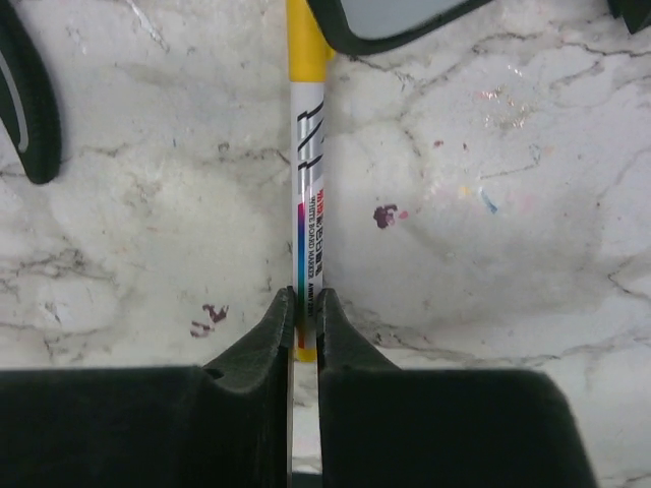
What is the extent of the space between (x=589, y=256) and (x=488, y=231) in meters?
0.04

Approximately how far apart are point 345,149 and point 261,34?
0.142 feet

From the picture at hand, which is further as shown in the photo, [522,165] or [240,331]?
[240,331]

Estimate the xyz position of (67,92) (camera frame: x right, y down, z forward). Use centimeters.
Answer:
(-8.5, -5.1, 12.9)

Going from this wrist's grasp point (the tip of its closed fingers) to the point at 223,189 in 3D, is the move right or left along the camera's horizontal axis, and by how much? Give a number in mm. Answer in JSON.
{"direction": "left", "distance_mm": 31}

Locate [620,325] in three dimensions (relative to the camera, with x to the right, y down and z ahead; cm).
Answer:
(11.7, 3.1, 15.7)

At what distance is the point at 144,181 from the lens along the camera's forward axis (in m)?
0.14

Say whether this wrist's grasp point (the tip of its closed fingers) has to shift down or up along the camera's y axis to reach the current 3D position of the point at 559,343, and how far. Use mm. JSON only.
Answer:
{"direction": "down", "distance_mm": 20}

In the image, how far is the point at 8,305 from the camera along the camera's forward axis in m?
0.16

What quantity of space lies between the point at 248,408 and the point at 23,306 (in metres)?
0.16

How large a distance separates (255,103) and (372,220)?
0.06 metres

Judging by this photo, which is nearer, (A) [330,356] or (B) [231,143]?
(A) [330,356]

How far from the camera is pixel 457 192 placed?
0.14m

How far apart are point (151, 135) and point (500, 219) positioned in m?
0.12

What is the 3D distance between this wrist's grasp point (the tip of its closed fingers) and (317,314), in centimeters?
1.3

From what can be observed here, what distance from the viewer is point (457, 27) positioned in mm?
117

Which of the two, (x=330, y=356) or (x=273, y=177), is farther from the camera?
(x=273, y=177)

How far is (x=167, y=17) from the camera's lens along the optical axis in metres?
0.12

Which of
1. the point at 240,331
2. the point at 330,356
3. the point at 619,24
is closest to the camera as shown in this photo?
the point at 330,356

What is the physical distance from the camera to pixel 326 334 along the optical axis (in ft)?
0.33

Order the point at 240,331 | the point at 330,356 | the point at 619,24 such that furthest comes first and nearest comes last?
the point at 240,331 → the point at 619,24 → the point at 330,356

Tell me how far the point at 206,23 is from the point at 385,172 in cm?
7.2

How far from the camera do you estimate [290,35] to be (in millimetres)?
108

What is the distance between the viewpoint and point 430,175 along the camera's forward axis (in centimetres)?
13.5

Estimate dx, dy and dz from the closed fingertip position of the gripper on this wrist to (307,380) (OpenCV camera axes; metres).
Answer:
(-0.003, 0.039, 0.026)

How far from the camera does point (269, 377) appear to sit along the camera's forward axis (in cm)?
7.4

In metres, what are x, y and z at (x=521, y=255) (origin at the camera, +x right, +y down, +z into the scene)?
(0.071, 0.003, 0.146)
